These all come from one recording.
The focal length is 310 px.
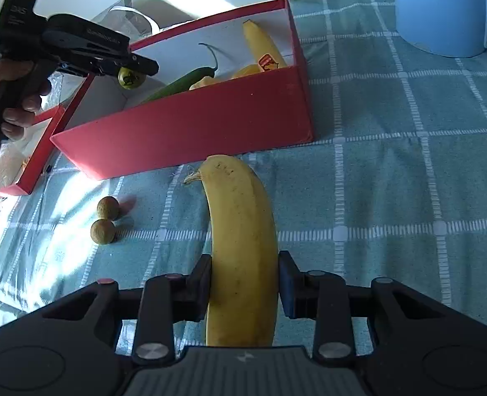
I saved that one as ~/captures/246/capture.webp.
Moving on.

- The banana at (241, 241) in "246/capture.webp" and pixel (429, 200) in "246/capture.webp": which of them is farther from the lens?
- pixel (429, 200) in "246/capture.webp"
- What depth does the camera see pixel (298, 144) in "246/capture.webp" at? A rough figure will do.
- 31 centimetres
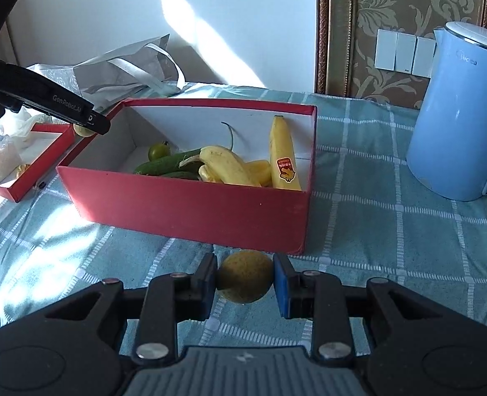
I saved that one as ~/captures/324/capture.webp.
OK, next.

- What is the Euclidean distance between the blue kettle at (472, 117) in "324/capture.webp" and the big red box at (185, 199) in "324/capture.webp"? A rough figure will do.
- 36 centimetres
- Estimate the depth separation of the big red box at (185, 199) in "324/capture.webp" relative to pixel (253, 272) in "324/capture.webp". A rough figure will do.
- 18 centimetres
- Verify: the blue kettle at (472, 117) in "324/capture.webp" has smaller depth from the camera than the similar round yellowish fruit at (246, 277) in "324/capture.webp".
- no
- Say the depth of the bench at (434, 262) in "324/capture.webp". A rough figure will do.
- 31 centimetres
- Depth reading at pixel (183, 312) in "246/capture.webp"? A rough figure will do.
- 9 centimetres
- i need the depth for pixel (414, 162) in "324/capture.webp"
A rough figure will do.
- 41 centimetres
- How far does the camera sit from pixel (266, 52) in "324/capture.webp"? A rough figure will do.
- 75 centimetres
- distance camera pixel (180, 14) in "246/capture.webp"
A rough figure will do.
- 75 centimetres
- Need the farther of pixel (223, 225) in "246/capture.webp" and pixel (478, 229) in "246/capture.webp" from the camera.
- pixel (478, 229) in "246/capture.webp"
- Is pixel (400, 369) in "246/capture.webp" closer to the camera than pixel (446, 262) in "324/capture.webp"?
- yes
